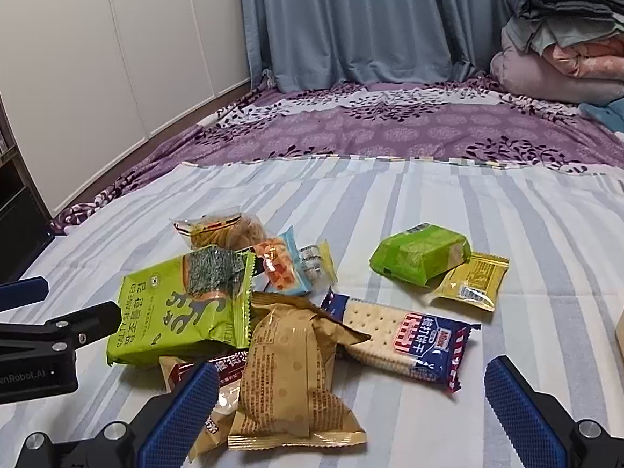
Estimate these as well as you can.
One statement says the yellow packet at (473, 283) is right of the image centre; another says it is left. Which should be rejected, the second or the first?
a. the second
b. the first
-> a. the second
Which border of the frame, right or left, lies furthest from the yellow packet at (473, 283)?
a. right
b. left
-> b. left
